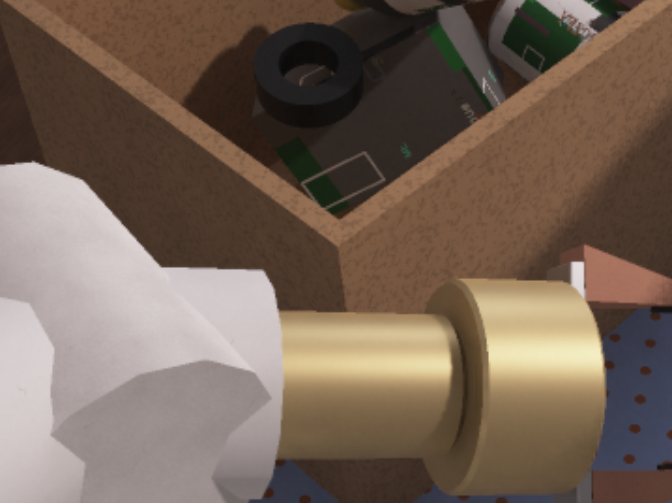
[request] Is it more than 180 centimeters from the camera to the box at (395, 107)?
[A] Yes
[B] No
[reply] [B] No
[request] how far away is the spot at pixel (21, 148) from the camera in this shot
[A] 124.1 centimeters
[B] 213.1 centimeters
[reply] [B] 213.1 centimeters
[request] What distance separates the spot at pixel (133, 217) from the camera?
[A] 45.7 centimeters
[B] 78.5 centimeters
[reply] [B] 78.5 centimeters
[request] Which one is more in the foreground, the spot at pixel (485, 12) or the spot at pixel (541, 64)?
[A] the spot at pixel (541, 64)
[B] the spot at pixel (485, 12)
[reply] [A] the spot at pixel (541, 64)
